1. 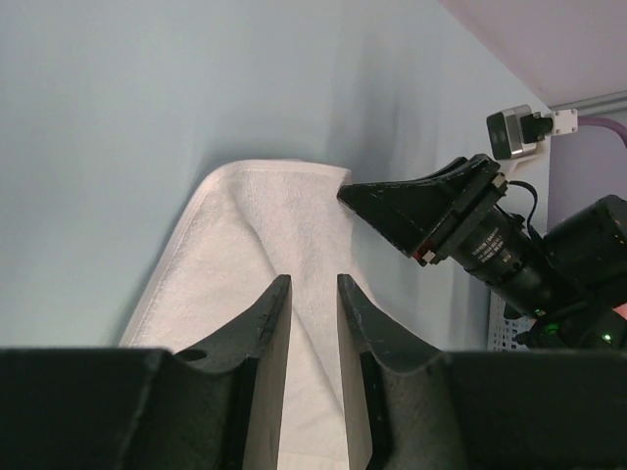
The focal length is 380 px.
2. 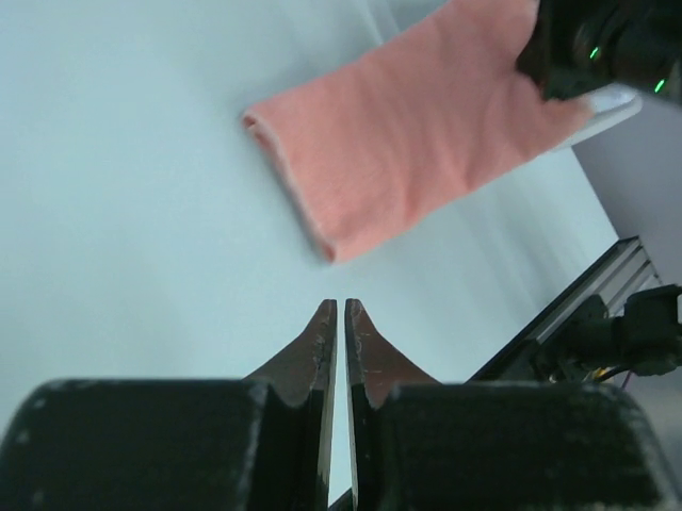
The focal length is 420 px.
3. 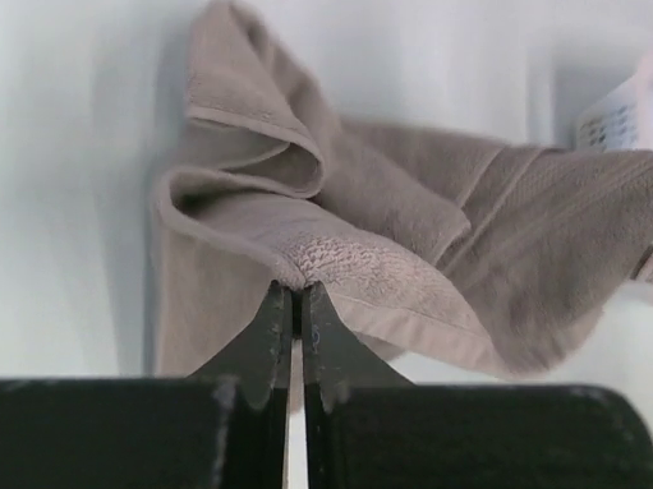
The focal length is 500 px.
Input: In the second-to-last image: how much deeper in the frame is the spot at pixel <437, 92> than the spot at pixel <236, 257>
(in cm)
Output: 9.0
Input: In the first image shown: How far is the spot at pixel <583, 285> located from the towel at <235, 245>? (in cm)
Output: 26.8
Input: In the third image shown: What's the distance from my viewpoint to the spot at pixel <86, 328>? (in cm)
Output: 33.2
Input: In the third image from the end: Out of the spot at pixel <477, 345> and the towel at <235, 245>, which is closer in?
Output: towel at <235, 245>
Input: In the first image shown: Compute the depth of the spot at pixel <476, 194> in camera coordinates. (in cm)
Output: 29.8
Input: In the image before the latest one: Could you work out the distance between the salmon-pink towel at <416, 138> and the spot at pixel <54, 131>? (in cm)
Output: 33.1
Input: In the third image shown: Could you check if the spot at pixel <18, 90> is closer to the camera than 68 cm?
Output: Yes.
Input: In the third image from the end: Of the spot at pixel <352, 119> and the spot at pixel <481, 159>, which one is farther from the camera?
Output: spot at pixel <352, 119>
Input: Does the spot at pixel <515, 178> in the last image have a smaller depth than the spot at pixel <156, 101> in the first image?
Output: No.
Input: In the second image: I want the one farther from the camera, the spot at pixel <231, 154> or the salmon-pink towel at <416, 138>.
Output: salmon-pink towel at <416, 138>
